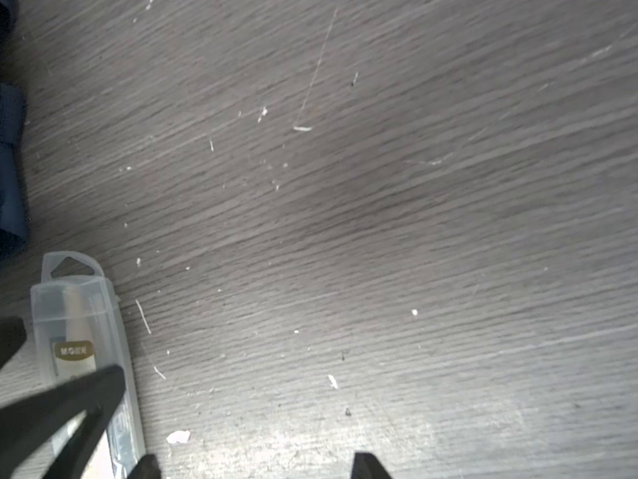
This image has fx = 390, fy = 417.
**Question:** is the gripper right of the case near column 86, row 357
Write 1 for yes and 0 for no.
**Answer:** 1

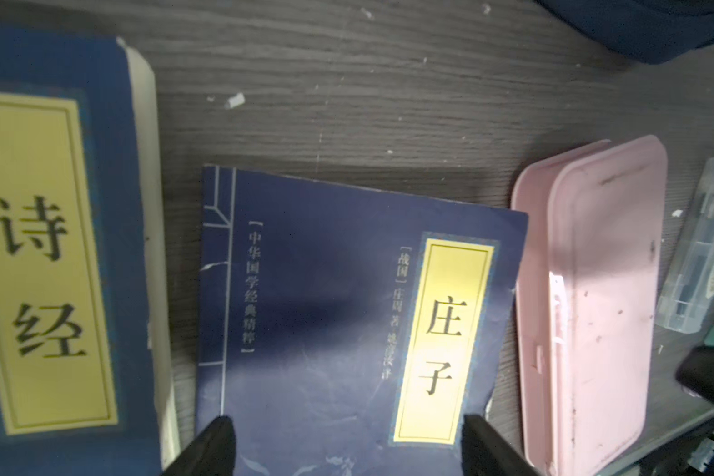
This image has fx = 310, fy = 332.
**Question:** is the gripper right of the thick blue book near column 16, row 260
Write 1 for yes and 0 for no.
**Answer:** 1

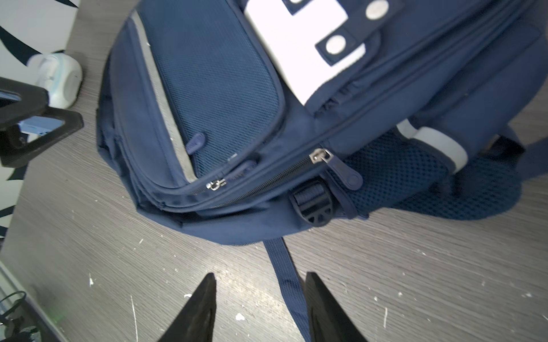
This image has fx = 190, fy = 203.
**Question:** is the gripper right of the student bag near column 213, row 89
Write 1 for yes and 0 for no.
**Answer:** 1

